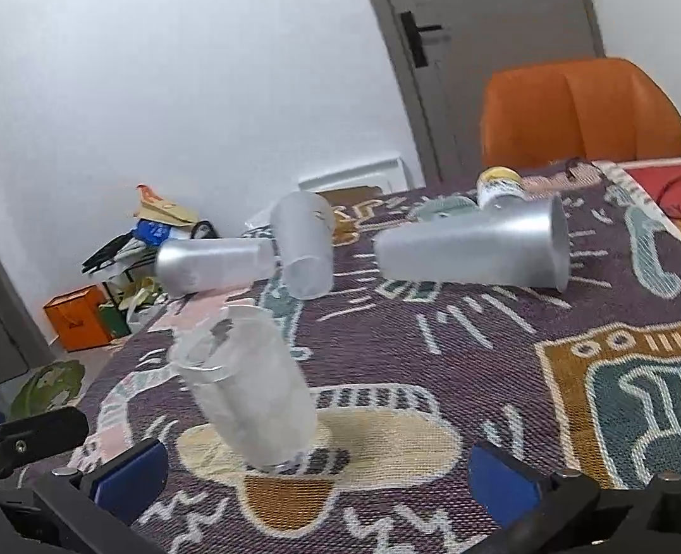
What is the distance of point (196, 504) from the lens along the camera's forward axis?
29.1 centimetres

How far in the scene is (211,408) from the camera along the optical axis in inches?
10.77

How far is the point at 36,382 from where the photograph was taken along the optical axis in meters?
2.336

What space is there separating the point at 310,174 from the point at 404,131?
17.55 inches

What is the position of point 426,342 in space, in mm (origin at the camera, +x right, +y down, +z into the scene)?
(72, 53, 389)

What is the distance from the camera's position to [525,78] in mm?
894

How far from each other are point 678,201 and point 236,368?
1.894ft

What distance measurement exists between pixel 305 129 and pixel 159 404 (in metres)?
1.688

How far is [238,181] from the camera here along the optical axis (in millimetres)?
2075

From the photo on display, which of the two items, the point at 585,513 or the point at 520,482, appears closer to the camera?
the point at 585,513

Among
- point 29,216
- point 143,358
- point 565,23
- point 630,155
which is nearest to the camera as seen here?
point 143,358

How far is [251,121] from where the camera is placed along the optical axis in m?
1.946

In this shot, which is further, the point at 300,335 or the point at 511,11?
the point at 511,11

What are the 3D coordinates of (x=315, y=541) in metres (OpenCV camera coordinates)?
(-0.013, 0.152, 0.244)

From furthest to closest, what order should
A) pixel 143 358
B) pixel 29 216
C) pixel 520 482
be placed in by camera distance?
pixel 29 216, pixel 143 358, pixel 520 482

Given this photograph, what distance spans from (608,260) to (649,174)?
1.016 ft

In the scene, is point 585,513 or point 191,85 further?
point 191,85

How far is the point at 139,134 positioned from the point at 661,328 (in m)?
2.205

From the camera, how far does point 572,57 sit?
1589mm

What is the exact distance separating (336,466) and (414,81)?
68.76 inches

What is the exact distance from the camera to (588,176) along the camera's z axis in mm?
597

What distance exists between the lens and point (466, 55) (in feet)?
5.493

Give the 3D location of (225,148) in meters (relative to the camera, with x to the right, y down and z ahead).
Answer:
(-0.503, -0.580, 2.014)
